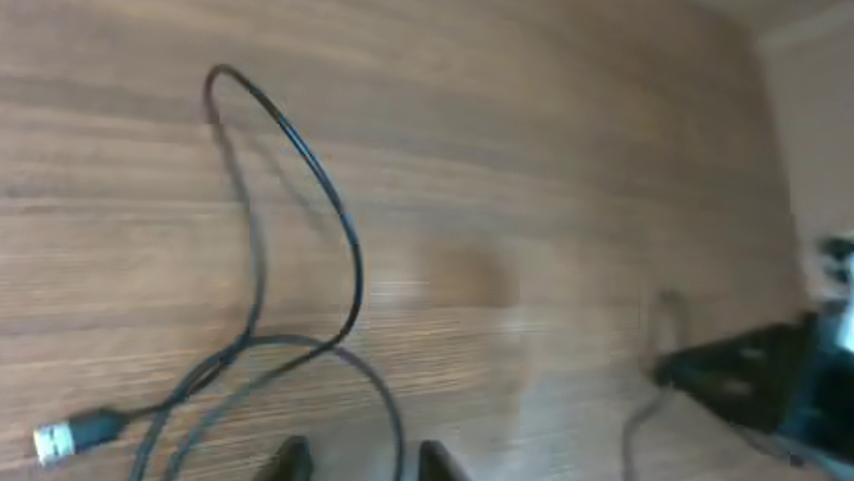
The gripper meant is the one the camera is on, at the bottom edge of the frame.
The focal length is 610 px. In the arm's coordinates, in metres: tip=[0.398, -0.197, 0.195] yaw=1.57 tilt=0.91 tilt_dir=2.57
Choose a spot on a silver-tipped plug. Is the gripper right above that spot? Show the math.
Silver-tipped plug: pixel (64, 440)
Going straight down, the gripper lands at: (94, 436)
Gap right in the picture: about -0.011 m
Gap up in the picture: about -0.002 m
Picture right, in the arm's axes = (cos(yaw), sin(yaw)) = (cos(1.57), sin(1.57)) = (0.001, 1.000)
Picture up, in the arm's axes = (-sin(yaw), cos(yaw)) = (-1.000, 0.001)
Move = gap right * picture right + gap up * picture up = -0.011 * (0.001, 1.000) + (-0.002) * (-1.000, 0.001) = (0.002, -0.011) m
Target = tip + move = (0.398, -0.197) + (0.002, -0.011) = (0.400, -0.208) m
Length of the move = sqrt(0.002^2 + (-0.011)^2) = 0.011 m
Lined up (within 0.02 m)? 0.011 < 0.02, so yes
